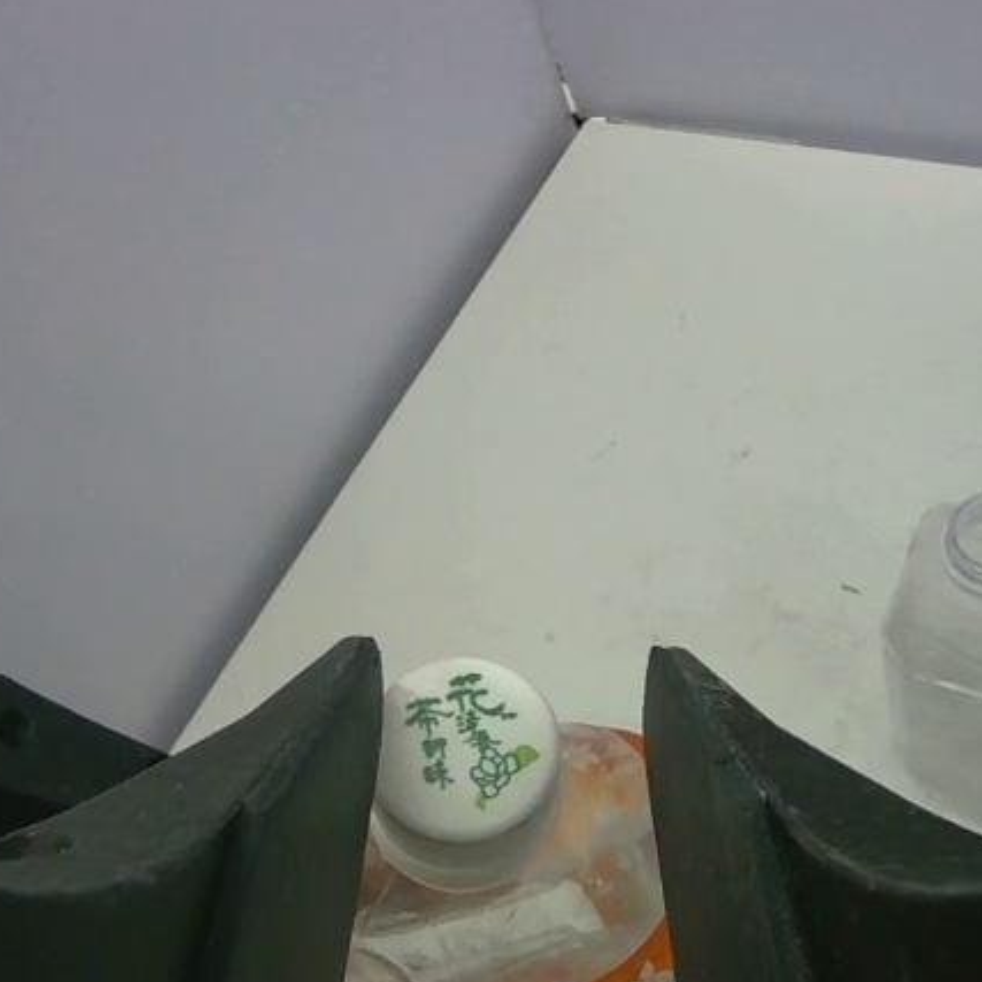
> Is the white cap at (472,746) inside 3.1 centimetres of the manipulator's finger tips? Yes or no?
yes
